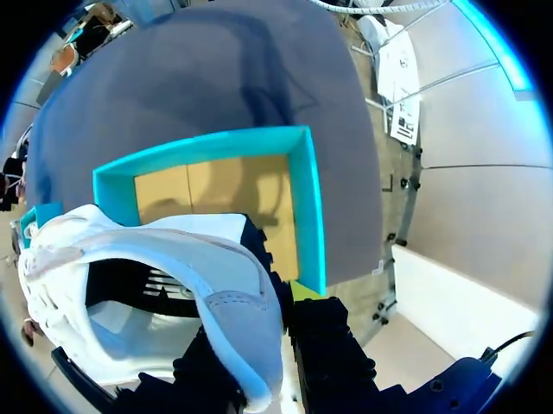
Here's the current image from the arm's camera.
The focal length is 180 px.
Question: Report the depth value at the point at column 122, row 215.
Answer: 276 millimeters

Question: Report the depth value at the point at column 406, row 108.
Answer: 1060 millimeters

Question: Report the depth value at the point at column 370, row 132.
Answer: 392 millimeters

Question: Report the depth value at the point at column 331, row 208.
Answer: 398 millimeters

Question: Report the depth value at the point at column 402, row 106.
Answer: 1059 millimeters

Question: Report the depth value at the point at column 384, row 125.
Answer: 1195 millimeters

